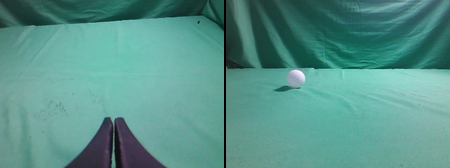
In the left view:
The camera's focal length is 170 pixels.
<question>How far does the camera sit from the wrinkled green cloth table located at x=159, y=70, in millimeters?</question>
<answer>The wrinkled green cloth table located at x=159, y=70 sits about 393 millimeters away.</answer>
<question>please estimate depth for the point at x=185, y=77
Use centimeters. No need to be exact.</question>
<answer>Its depth is about 36 centimeters.</answer>
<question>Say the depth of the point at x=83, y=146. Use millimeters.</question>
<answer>Depth: 265 millimeters.</answer>
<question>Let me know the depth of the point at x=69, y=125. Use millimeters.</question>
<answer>The camera is 298 millimeters from the point at x=69, y=125.</answer>
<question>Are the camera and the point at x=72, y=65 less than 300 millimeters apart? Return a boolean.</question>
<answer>False</answer>
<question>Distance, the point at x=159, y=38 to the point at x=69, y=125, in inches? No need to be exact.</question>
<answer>Straight line: 14 inches.</answer>
